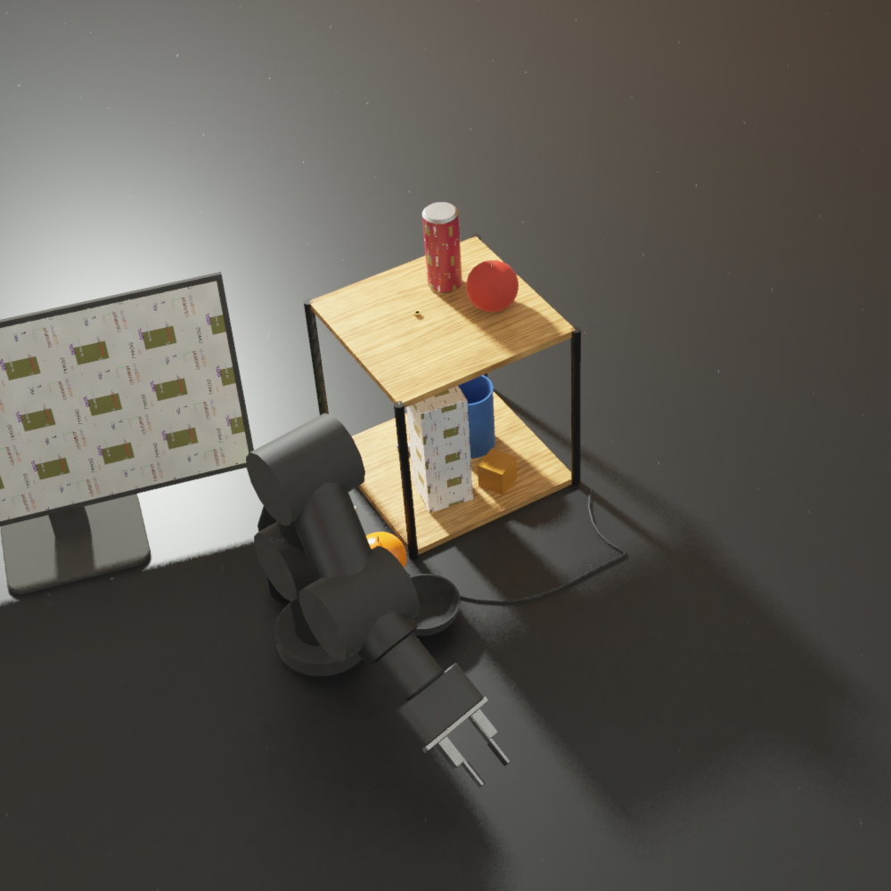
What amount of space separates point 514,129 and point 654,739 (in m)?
1.566

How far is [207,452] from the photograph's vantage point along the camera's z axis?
2482 mm

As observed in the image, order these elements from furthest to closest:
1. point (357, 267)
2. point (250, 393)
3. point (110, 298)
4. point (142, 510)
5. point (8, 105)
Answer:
point (8, 105)
point (357, 267)
point (250, 393)
point (142, 510)
point (110, 298)

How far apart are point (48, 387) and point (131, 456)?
0.616 ft

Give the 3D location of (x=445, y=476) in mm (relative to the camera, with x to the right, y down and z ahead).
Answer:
(1, 47, 2480)

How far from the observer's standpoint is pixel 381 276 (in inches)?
97.55

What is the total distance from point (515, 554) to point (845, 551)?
1.625 ft

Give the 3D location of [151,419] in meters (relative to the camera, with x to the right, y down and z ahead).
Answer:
(-0.438, -0.039, 2.409)

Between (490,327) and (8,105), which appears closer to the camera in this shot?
(490,327)

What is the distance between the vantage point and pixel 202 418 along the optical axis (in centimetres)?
243.6

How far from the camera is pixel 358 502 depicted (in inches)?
100.80

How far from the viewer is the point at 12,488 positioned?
2418 mm

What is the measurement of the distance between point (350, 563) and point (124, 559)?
0.582 metres

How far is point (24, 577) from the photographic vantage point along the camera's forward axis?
8.091ft

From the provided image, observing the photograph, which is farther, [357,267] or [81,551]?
[357,267]

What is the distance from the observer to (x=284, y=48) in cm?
364.5

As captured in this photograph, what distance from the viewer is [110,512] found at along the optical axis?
8.400 feet

